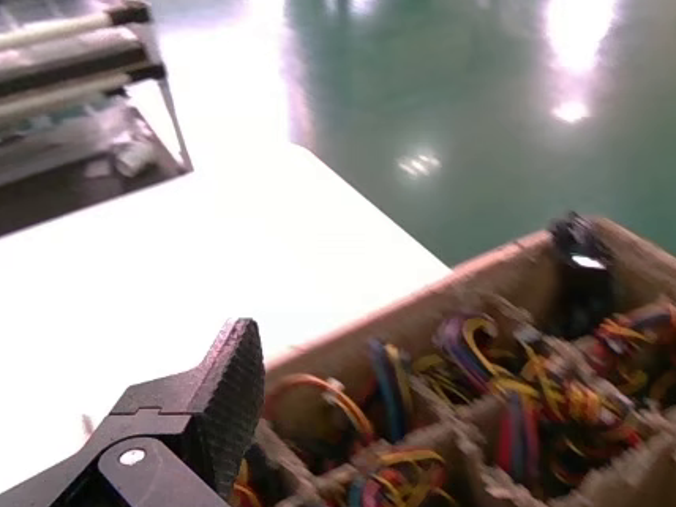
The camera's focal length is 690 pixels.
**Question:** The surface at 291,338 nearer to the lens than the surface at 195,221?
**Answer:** Yes.

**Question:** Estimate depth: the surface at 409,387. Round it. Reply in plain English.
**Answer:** The camera is 42 centimeters from the surface at 409,387.

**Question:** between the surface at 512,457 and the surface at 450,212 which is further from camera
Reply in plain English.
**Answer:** It's the surface at 450,212.

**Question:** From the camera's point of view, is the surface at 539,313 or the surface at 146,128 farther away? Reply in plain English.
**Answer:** The surface at 146,128, by depth.

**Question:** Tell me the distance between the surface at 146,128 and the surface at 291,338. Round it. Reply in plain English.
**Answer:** My estimate is 129 centimeters.

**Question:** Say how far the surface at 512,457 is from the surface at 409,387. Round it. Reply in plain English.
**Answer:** approx 8 centimeters

